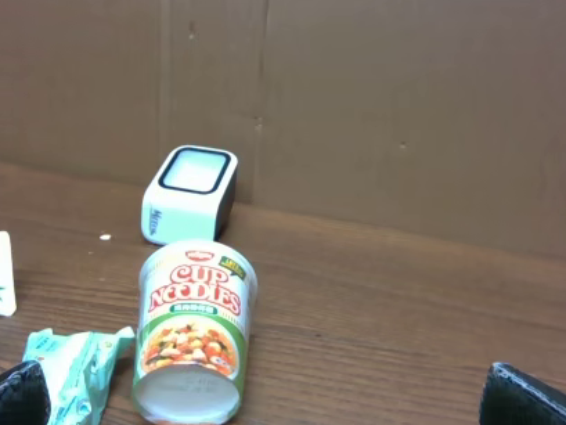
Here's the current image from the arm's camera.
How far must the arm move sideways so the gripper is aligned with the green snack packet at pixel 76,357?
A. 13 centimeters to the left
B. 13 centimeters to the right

A.

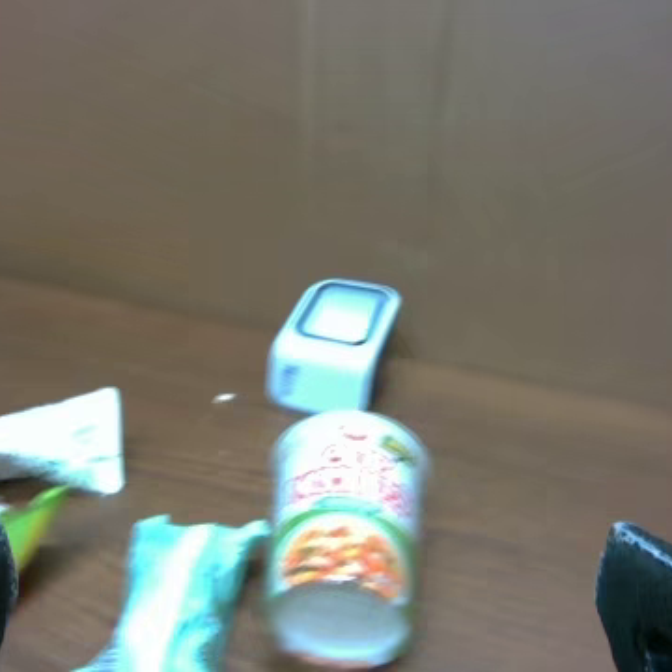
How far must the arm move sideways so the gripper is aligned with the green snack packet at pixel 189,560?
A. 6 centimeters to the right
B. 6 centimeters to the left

B.

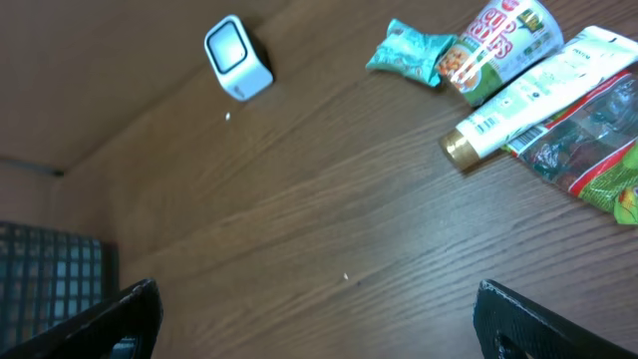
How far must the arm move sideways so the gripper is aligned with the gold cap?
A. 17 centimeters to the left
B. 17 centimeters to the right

B.

